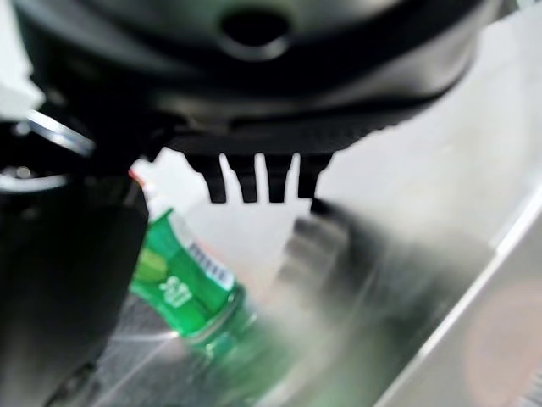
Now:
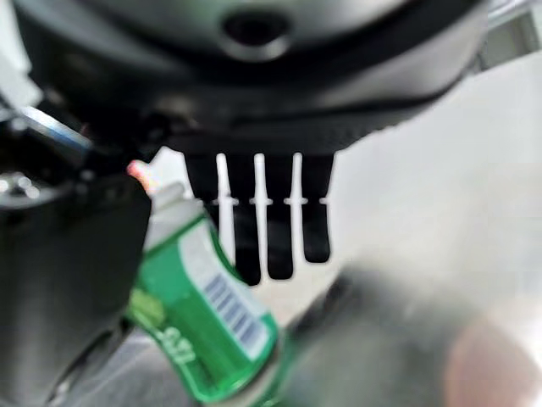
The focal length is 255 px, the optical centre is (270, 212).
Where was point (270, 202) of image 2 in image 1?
[241, 190]
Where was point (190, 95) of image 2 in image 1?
on the gripper
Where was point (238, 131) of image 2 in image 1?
on the gripper
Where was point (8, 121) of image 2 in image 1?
on the gripper
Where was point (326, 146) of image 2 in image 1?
on the gripper
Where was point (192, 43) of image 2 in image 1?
on the gripper
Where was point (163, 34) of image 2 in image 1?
on the gripper
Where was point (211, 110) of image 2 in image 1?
on the gripper
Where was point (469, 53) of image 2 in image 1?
on the gripper
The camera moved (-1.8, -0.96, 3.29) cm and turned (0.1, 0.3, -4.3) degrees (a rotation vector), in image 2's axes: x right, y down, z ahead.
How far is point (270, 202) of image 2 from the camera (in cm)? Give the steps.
Same point in image 1: (241, 190)
Lens distortion: small
With the camera's turn undone = (241, 190) rotated by (-0.1, -0.3, 4.3) degrees = (241, 188)
Disparity in x = 241 - 270 = -29 px
Pixels from centre = 241 - 270 = -29 px
Depth = (focal length * move right - pixels from centre * move ahead) / disparity = (255 * (-1.8) - (-29) * 3.29) / (-29) = (-459 - (-95.41)) / (-29) = -363.59 / (-29) = 12.5 cm
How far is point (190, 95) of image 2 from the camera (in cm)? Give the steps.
Same point in image 1: it moves with the camera, so can't triangulate
Depth by eye: about 5.2 cm
